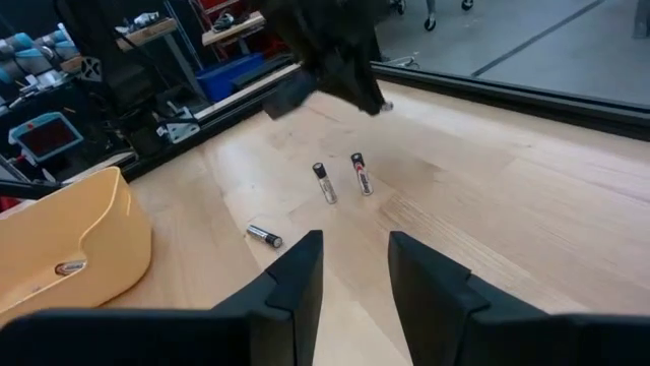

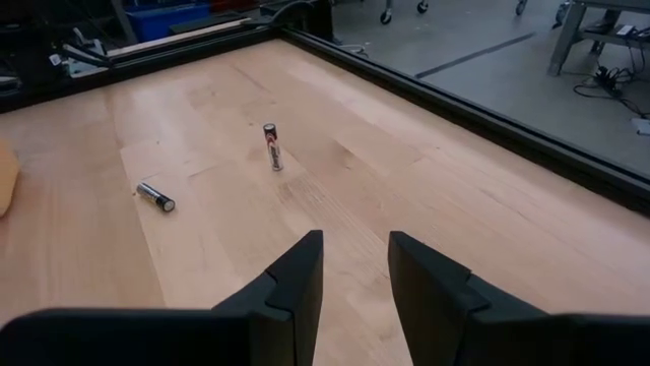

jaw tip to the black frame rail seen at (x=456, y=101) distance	27.7 cm
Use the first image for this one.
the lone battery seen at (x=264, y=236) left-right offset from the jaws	6.8 cm left
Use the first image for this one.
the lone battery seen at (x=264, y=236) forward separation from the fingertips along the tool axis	16.9 cm
